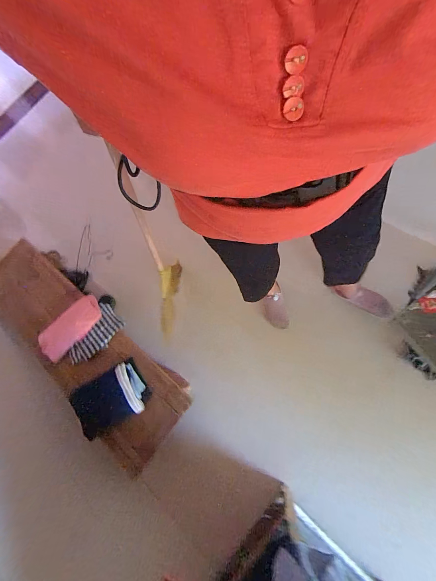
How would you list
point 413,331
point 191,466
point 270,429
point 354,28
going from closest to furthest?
point 354,28
point 413,331
point 191,466
point 270,429

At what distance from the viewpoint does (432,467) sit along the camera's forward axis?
975mm

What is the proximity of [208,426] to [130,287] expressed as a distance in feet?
2.525

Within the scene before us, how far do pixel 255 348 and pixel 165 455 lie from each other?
601mm

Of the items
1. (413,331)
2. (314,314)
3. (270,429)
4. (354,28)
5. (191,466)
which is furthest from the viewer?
(314,314)

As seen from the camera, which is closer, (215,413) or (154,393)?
(154,393)

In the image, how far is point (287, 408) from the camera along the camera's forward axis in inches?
46.48

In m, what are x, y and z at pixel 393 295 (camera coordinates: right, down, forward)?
(0.800, 0.025, 1.180)

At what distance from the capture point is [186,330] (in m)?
1.285

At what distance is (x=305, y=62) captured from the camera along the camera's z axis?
14.6cm

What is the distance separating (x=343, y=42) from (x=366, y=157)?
7.5 cm

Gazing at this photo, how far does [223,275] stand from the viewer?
4.501ft

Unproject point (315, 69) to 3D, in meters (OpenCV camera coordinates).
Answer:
(0.056, -0.126, 0.148)

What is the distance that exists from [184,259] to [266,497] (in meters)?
1.051

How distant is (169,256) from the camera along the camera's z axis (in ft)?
4.275

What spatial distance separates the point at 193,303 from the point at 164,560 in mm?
947

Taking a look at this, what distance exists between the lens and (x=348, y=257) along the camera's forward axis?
725mm

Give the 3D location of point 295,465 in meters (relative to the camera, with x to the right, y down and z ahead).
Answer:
(0.317, 0.717, 1.063)

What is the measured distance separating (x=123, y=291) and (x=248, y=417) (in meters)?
0.873

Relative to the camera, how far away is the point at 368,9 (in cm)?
12.2

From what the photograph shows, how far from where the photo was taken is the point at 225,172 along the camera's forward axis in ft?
0.655

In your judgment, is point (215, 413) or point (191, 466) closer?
point (191, 466)
